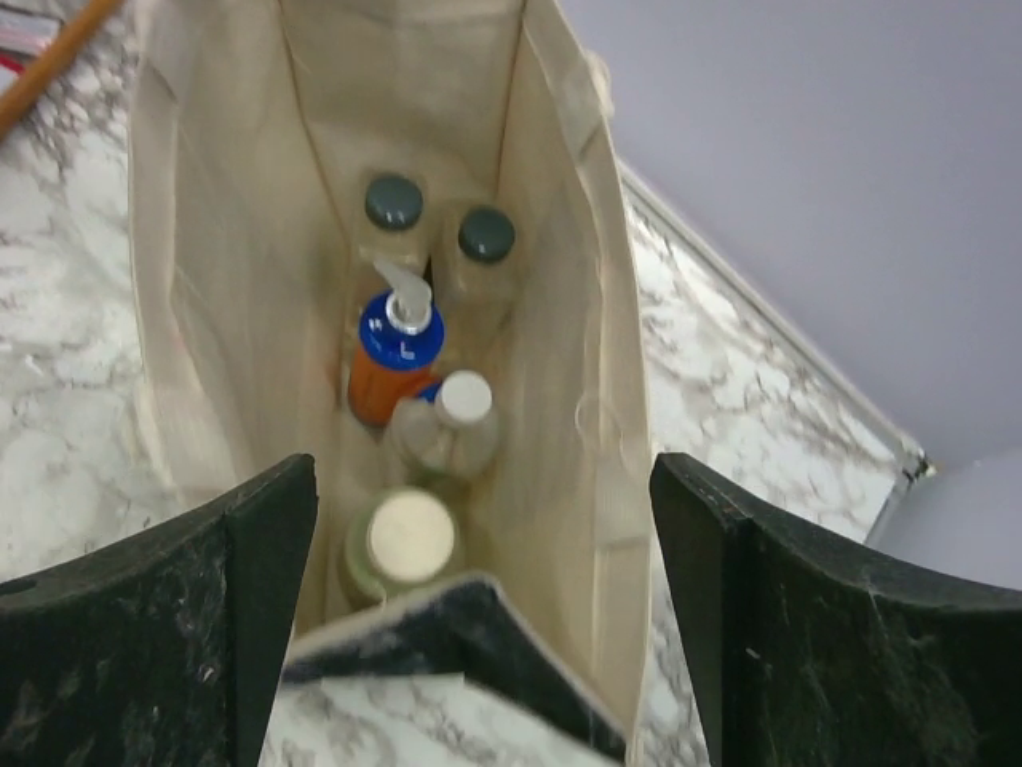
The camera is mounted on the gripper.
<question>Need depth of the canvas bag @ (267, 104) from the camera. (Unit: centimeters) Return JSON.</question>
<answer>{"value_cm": 33.9}</answer>
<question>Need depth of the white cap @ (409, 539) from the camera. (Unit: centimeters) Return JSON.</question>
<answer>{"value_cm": 34.1}</answer>
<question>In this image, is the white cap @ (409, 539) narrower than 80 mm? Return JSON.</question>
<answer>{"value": true}</answer>
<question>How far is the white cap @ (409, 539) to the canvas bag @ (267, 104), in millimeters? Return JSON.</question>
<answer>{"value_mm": 248}</answer>
